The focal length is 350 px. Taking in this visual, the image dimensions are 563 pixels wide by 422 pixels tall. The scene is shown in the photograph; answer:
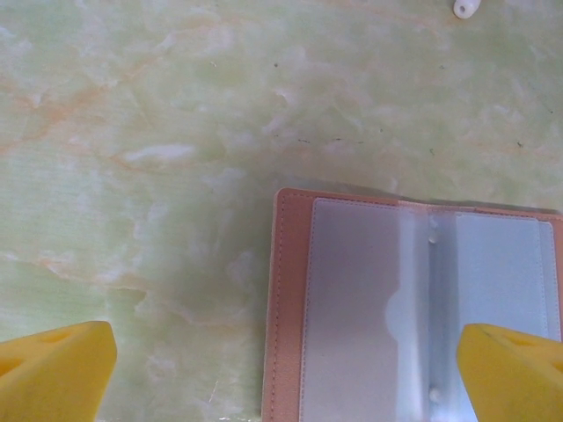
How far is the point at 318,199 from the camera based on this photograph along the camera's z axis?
150mm

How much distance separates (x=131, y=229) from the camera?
148mm

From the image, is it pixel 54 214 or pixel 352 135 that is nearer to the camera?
pixel 54 214

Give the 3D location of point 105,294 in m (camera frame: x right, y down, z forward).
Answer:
(-0.074, 0.035, 0.143)

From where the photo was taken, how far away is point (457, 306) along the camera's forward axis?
6.22 inches

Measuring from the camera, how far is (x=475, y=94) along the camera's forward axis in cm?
18.6

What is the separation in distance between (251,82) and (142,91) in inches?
1.98

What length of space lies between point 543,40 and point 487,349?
205mm

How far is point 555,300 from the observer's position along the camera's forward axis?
169 millimetres

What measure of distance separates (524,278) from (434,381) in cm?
6.8

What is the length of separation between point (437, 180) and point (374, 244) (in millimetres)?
54

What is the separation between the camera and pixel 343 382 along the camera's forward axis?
145 mm

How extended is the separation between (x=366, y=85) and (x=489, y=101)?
0.234 feet

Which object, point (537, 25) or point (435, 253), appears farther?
point (537, 25)

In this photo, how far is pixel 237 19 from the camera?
0.554 ft

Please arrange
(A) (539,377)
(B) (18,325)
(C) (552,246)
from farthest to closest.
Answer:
(C) (552,246) → (B) (18,325) → (A) (539,377)

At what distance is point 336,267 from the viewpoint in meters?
0.148

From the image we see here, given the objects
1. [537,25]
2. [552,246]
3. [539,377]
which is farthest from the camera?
[537,25]

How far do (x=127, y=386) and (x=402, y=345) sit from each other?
118 millimetres

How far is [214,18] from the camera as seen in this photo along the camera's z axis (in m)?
0.167

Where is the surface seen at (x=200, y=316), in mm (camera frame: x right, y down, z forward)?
(-35, 45, 148)

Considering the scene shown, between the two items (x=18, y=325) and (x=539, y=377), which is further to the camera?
(x=18, y=325)

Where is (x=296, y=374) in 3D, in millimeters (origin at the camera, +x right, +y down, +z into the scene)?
(6, 68, 142)
